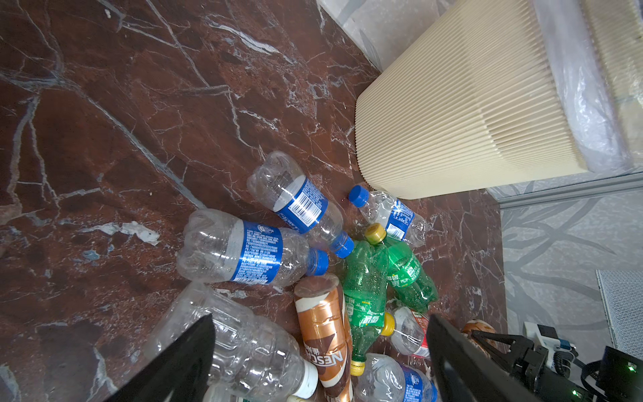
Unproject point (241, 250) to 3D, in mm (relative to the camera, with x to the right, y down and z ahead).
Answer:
(-72, 42, 207)

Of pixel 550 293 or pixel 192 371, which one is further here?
pixel 550 293

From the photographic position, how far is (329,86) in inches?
15.92

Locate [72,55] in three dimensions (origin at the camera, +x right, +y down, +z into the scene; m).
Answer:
(-0.232, -0.127, 0.211)

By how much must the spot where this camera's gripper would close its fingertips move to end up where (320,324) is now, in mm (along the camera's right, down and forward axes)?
(1, 76, 153)

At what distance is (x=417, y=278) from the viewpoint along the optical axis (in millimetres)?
351

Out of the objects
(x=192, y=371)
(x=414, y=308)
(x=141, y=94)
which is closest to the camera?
(x=192, y=371)

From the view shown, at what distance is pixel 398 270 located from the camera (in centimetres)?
34.3

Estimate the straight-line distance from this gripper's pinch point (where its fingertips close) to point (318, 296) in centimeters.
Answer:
15.9

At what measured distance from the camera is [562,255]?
0.666m

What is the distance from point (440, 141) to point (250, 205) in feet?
0.830

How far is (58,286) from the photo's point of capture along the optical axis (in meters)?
0.179

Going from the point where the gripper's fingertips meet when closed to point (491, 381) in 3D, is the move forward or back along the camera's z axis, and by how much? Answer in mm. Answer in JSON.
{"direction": "back", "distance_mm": 33}

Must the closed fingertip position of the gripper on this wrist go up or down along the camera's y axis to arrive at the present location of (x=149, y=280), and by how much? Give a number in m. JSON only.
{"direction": "down", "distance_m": 0.020}

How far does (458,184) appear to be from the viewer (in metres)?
0.345

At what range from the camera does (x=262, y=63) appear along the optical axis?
0.331 m

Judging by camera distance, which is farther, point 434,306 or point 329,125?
point 434,306

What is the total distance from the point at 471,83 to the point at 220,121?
0.293 m

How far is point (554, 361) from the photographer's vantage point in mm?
386

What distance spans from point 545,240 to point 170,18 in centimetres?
104.6

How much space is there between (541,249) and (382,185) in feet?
2.238

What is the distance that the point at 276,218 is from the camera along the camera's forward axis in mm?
299

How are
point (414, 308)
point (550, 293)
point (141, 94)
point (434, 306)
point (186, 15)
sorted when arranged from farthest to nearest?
point (550, 293)
point (434, 306)
point (414, 308)
point (186, 15)
point (141, 94)

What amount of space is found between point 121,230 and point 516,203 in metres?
1.054

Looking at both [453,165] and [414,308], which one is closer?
[453,165]

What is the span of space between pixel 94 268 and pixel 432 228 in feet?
1.819

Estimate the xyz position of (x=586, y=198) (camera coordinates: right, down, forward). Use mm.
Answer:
(800, -7, 674)
